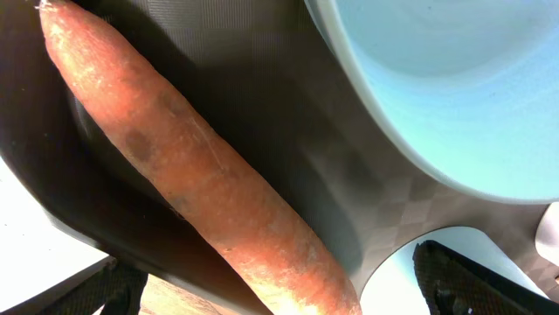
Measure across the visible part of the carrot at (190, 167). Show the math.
Physical size ≈ 2.1 cm
Endpoints: (162, 194), (221, 138)
Size in the image = sqrt((221 - 162)^2 + (194 - 138)^2) = 81 px
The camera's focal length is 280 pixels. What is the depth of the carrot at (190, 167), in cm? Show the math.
Depth = focal length * physical size / size in the image = 280 * 2.1 / 81 = 7.3 cm
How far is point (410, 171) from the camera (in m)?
0.109
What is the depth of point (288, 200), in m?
0.103
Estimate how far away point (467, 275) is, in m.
0.071
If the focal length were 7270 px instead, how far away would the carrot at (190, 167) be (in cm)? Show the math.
Depth = focal length * physical size / size in the image = 7270 * 2.1 / 81 = 188.5 cm
